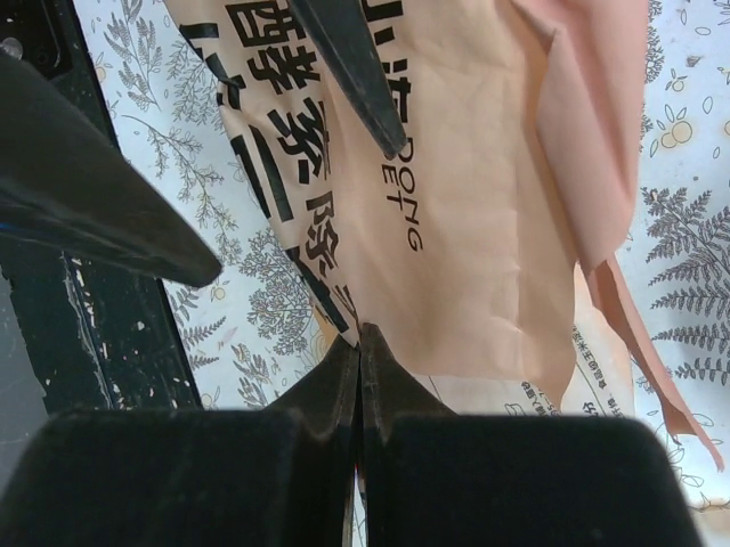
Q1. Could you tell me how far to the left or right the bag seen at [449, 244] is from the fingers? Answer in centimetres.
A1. Maybe 2.5 cm right.

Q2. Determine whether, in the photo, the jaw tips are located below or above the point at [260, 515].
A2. The jaw tips appear above the point at [260, 515] in the photo.

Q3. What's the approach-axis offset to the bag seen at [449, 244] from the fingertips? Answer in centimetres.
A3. 0.5 cm in the pointing direction.

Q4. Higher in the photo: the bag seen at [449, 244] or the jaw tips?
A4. The bag seen at [449, 244] is higher in the photo.

